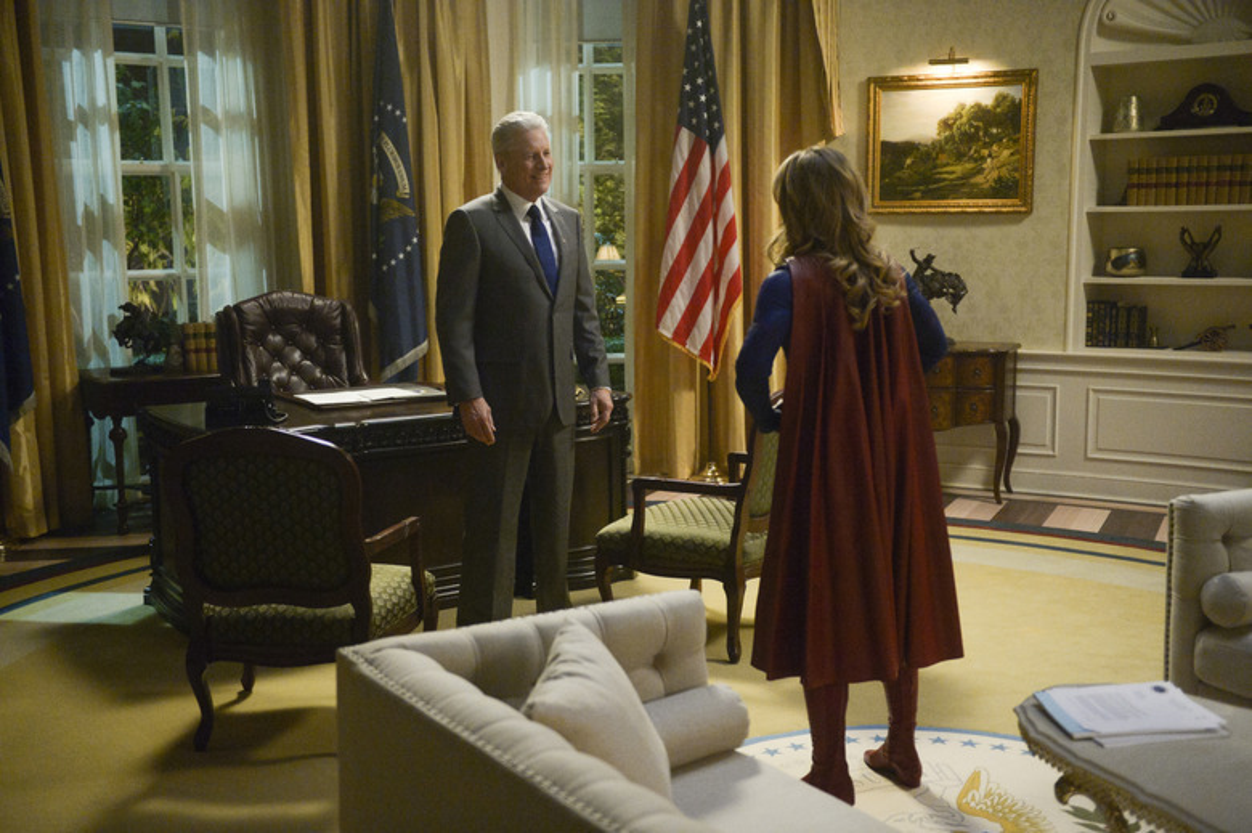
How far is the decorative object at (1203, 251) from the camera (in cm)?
817.1
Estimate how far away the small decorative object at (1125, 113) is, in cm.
829.3
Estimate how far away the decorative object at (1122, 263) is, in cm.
838.3
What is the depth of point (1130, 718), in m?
3.23
